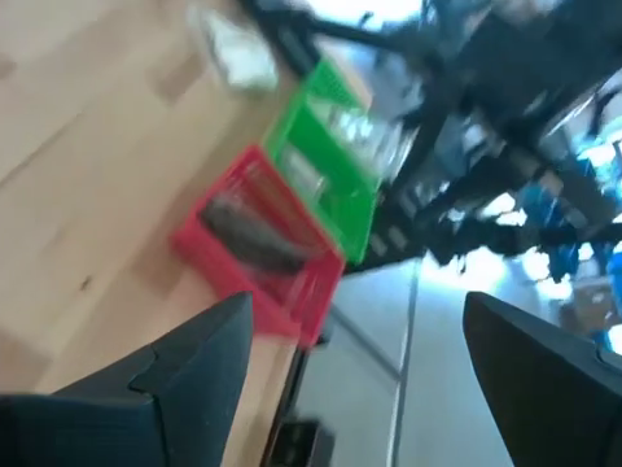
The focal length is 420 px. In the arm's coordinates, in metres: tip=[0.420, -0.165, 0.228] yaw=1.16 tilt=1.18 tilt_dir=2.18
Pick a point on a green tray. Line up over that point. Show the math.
Green tray: pixel (331, 143)
Where the gripper would land: (17, 407)
Gap right in the image ≈ 0.193 m
Gap up in the image ≈ 0.306 m
Image right, in the arm's axes = (cos(yaw), sin(yaw)) = (cos(1.16), sin(1.16)) = (0.399, 0.917)
Image up, in the arm's axes = (-sin(yaw), cos(yaw)) = (-0.917, 0.399)
Move = gap right × image right + gap up × image up = 0.193 × (0.399, 0.917) + 0.306 × (-0.917, 0.399) = (-0.204, 0.299) m
Goal = tip + move = (0.420, -0.165) + (-0.204, 0.299) = (0.216, 0.134) m
Distance to move = √((-0.204)² + 0.299²) = 0.362 m
Lined up before the move (within 0.02 m)? 0.362 ≥ 0.02, so no
